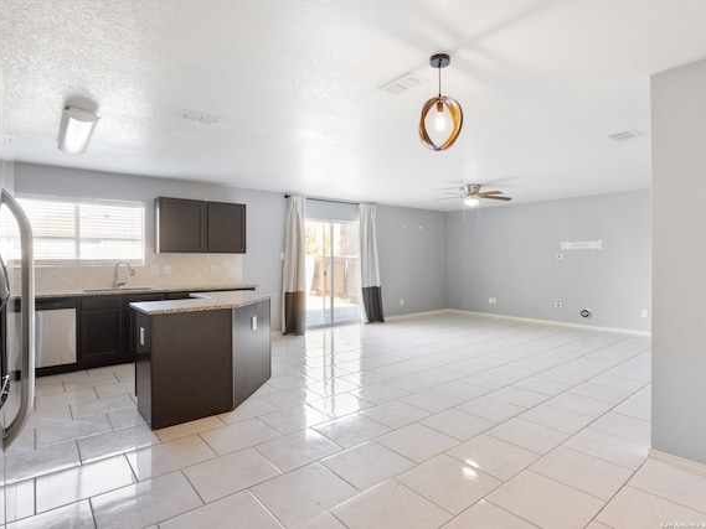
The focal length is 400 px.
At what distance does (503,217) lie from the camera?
8447mm

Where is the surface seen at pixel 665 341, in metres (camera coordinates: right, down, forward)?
(1.97, 0.48, 2.45)

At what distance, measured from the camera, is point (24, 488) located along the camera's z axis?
2352 mm

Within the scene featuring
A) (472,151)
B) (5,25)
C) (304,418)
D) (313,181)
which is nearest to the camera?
(5,25)

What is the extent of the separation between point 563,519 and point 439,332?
16.5 ft

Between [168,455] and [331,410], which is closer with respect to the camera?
[168,455]

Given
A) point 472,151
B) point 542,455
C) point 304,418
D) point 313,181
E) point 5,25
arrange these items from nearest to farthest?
point 5,25
point 542,455
point 304,418
point 472,151
point 313,181

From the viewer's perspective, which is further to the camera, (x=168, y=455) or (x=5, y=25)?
(x=168, y=455)

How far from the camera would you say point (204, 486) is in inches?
91.8

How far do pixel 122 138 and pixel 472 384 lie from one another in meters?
4.22

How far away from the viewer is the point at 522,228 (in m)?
8.11

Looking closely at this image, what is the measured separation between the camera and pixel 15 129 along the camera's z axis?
12.0 ft

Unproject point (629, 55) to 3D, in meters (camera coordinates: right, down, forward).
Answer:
(1.63, -1.23, 2.30)

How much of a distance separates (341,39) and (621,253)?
659 centimetres

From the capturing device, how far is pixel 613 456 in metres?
2.58

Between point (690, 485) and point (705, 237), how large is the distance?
1.43m

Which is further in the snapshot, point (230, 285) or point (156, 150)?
point (230, 285)

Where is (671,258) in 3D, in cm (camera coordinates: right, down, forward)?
(199, -4, 242)

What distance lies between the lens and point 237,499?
2201mm

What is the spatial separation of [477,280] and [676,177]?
6670 millimetres

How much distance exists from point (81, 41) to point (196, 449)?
2565 millimetres

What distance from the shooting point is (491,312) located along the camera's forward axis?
28.5 ft

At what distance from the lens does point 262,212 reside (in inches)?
272
